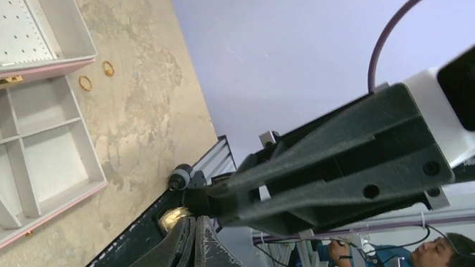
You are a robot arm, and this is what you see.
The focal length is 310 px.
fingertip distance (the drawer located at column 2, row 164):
244 mm
